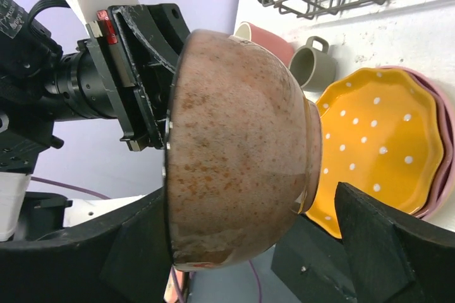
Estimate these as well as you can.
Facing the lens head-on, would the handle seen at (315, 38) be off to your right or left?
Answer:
Left
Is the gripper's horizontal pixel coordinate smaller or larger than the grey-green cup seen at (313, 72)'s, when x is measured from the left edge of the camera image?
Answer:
Smaller
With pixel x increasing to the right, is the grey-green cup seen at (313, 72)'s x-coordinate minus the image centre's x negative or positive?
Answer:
Positive
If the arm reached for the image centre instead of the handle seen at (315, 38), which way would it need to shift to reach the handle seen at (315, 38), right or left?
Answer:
Right
